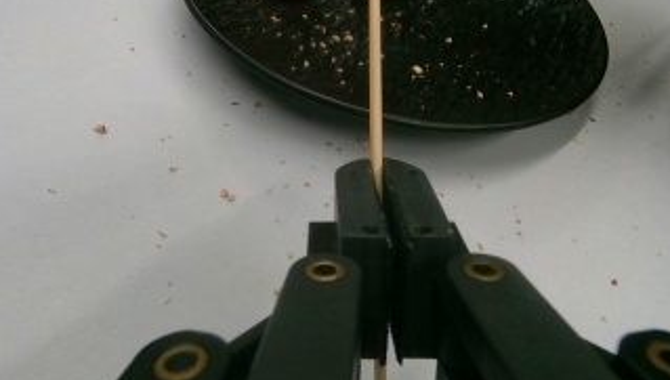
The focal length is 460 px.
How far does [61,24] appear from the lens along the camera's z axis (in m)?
0.19

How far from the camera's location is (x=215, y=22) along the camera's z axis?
17.6 centimetres

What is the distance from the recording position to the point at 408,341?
7.9 centimetres

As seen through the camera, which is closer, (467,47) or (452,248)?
(452,248)

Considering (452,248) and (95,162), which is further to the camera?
(95,162)

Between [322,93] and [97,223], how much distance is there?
3.34 inches

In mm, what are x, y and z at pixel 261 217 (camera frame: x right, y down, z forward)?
(-25, 9, 153)

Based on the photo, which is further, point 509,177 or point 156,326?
point 509,177

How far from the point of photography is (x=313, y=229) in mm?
91

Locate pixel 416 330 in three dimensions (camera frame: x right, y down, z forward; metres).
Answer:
(0.014, 0.024, 0.079)

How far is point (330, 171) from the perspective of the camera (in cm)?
17.0

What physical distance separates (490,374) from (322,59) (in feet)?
0.50

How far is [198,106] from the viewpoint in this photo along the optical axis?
0.18 metres

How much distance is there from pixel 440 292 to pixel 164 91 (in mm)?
147

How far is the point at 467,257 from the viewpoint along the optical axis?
0.07m

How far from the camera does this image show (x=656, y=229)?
0.587 ft

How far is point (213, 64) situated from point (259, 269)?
0.10 m

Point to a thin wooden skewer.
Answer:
(377, 57)
